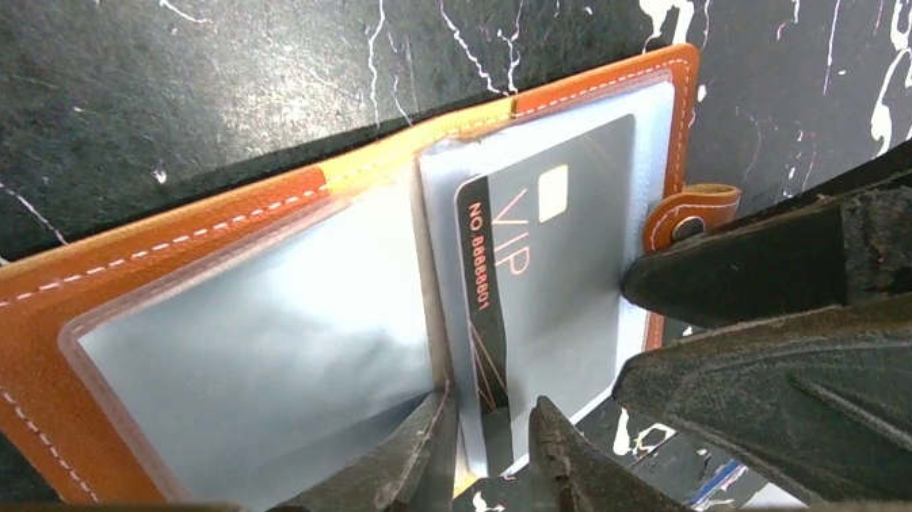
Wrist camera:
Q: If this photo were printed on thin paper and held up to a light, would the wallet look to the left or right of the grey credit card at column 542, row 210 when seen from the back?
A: Right.
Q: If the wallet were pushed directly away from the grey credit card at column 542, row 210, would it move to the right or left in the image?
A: Left.
